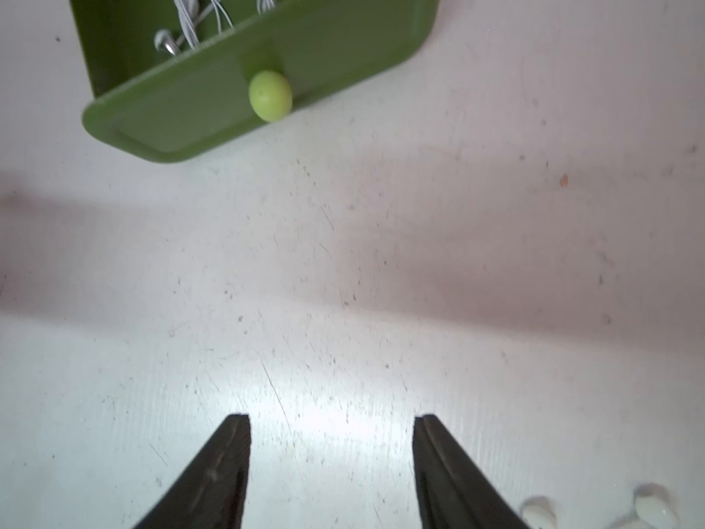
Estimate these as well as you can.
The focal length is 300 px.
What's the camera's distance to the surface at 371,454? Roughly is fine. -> 0.19 m
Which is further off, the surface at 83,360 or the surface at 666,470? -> The surface at 83,360
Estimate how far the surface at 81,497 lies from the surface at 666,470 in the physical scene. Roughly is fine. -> 0.39 m
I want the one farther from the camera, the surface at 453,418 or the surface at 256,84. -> The surface at 453,418
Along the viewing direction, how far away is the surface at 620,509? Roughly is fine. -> 0.17 m
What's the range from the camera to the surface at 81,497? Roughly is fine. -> 0.22 m
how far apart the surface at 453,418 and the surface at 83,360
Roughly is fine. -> 0.28 m
